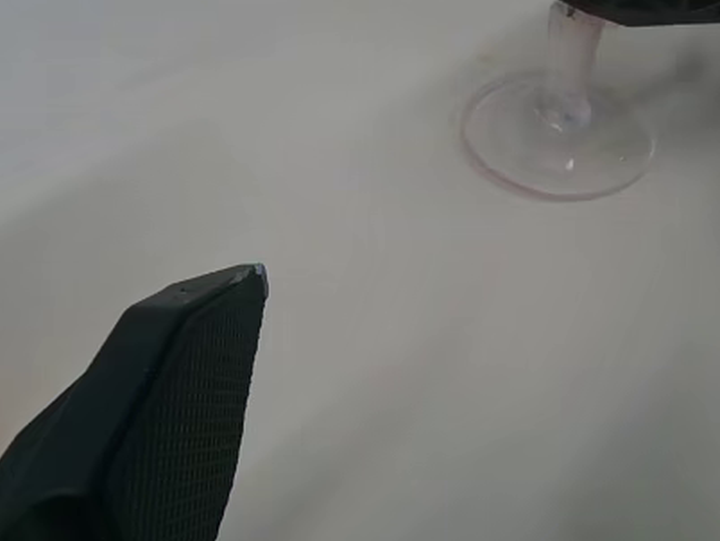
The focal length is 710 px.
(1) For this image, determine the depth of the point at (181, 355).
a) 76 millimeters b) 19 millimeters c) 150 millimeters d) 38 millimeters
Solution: a) 76 millimeters
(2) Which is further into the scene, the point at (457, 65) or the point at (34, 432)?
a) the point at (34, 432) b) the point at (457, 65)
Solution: b) the point at (457, 65)
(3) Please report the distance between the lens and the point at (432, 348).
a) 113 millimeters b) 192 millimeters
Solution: b) 192 millimeters
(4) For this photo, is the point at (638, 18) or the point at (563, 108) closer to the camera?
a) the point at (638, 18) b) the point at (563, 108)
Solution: a) the point at (638, 18)
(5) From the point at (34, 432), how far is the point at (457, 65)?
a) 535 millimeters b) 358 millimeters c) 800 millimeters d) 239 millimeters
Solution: d) 239 millimeters
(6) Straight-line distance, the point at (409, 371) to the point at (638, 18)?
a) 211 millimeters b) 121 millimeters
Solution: b) 121 millimeters
